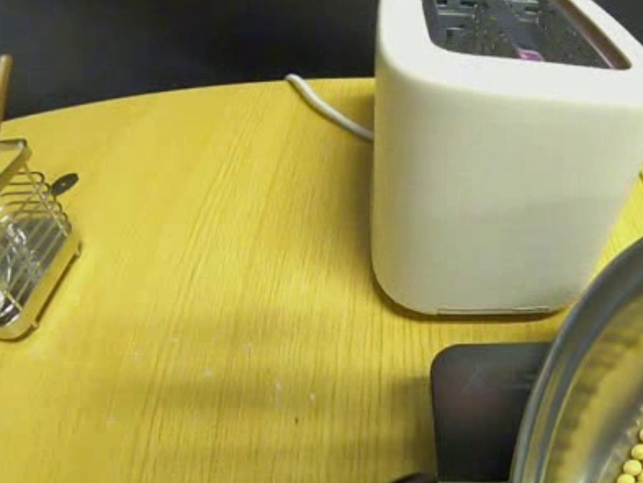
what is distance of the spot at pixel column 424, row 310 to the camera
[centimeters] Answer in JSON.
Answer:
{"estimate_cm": 27.8}
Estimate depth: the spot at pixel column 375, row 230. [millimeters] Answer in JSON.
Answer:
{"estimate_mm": 274}
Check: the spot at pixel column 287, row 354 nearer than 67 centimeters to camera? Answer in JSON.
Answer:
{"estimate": true}
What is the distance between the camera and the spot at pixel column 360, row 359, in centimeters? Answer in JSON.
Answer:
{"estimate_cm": 26.6}
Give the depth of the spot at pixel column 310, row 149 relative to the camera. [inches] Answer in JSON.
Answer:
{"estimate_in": 16.4}
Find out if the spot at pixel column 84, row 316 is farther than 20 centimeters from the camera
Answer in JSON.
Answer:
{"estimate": true}
